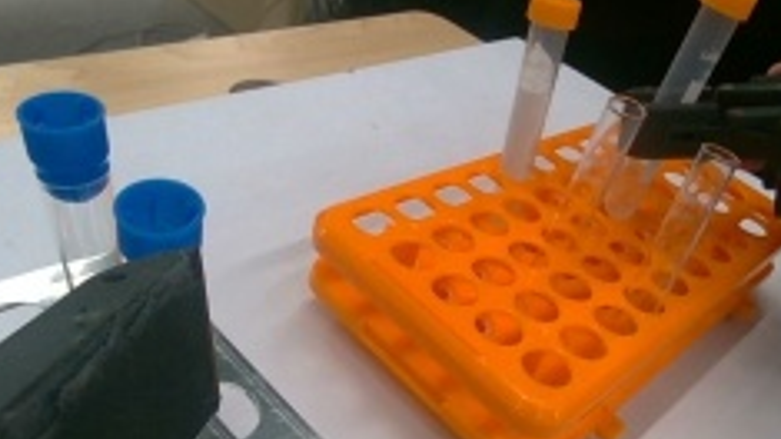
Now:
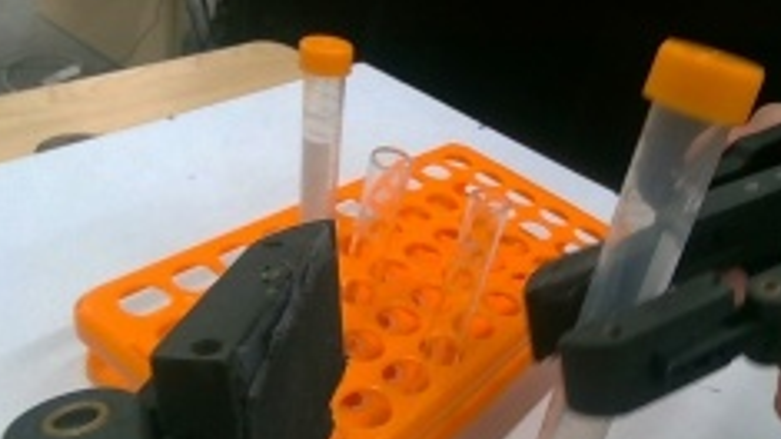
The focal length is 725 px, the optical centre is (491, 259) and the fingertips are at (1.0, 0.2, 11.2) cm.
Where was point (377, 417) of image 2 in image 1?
[594, 352]
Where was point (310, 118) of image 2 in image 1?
[529, 67]
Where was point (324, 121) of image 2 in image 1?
[542, 72]
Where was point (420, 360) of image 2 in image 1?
[627, 307]
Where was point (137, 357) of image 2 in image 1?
[379, 272]
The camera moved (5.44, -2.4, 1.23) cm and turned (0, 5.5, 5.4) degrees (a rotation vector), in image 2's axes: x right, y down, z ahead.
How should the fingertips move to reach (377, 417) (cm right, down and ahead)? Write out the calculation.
Same point in image 1: (594, 352)
Lens distortion: small
Without the rotation = (594, 352) rotated by (0, -5.5, -5.4) degrees = (532, 344)
Parallax in x = 532 - 377 = 155 px
Pixels from centre = 532 - 491 = 41 px
Depth = (focal length * move right - pixels from centre * move ahead) / parallax = (725 * 5.44 - 41 * 1.23) / 155 = (3944 - 50.43) / 155 = 3893.57 / 155 = 25.1 cm
Right of the camera = (x - centre x) * depth / focal length = (377 - 491) * 25.1 / 725 = -3.9 cm
Down from the camera = (y - centre y) * depth / focal length = (417 - 259) * 25.1 / 725 = 5.5 cm
Offset = (right, down, depth) - fingertips = (-3.9, 5.5, 25.1) - (1.0, 0.2, 11.2) = (-4.9, 5.3, 13.9) cm
Would the fingertips close on that exact spot? no
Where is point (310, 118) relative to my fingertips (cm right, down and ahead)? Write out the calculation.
Same point in image 1: (529, 67)
Lens distortion: small
Without the rotation = (529, 67) rotated by (0, -5.5, -5.4) degrees = (441, 67)
Parallax in x = 441 - 310 = 131 px
Pixels from centre = 441 - 491 = -50 px
Depth = (focal length * move right - pixels from centre * move ahead) / parallax = (725 * 5.44 - (-50) * 1.23) / 131 = (3944 - (-61.5)) / 131 = 4005.5 / 131 = 30.6 cm
Right of the camera = (x - centre x) * depth / focal length = (310 - 491) * 30.6 / 725 = -7.6 cm
Down from the camera = (y - centre y) * depth / focal length = (118 - 259) * 30.6 / 725 = -6.0 cm
Offset = (right, down, depth) - fingertips = (-7.6, -6.0, 30.6) - (1.0, 0.2, 11.2) = (-8.6, -6.2, 19.4) cm
Would the fingertips close on that exact spot? no
